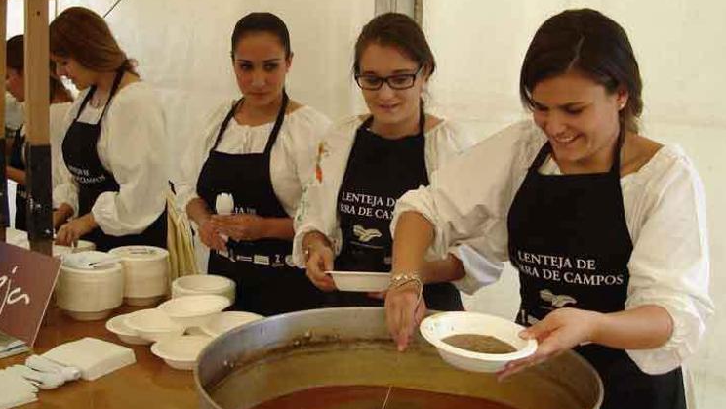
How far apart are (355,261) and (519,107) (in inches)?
36.5

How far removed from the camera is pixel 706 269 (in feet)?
4.55

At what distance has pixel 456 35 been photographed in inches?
115

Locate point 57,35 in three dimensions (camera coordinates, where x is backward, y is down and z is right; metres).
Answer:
(-2.94, -0.66, -1.19)

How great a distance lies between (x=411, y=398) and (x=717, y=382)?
1588mm

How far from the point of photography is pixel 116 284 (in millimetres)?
2017

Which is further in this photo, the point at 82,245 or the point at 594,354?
the point at 82,245

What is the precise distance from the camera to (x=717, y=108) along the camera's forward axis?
7.60 ft

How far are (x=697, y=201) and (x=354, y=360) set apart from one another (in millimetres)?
713

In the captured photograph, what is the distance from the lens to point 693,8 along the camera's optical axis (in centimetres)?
232

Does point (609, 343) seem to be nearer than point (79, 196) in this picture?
Yes

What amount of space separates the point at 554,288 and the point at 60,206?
7.25 feet

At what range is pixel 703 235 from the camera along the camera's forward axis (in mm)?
1404

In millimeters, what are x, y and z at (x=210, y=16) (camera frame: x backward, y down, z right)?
(-3973, -990, -803)

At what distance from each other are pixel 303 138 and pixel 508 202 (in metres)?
1.01

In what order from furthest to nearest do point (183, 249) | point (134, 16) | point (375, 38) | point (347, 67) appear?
1. point (134, 16)
2. point (347, 67)
3. point (183, 249)
4. point (375, 38)

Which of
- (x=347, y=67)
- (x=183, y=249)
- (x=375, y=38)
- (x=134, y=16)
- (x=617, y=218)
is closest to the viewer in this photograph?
(x=617, y=218)

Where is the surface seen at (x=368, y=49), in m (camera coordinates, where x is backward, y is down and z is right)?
(-2.17, -0.44, 0.02)

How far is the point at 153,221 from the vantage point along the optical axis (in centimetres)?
301

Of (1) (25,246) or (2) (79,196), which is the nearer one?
(1) (25,246)

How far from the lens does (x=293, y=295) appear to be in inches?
102

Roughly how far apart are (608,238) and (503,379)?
439 mm

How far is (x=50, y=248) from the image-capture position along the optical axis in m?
2.00
